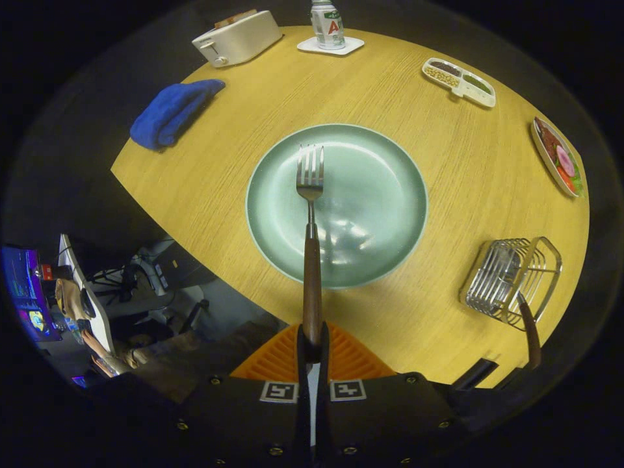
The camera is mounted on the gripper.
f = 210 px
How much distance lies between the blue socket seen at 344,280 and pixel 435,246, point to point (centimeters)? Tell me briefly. I can't see the blue socket here.
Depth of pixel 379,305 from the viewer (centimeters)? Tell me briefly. Around 24.1 cm.
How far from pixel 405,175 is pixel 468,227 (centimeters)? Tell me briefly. Looks like 11.9 cm.
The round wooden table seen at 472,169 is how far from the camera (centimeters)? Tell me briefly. Depth: 23.5 cm.
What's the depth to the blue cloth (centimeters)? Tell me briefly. The blue cloth sits about 25.9 cm away.
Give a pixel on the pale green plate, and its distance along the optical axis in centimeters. 381,188, 25.1 cm
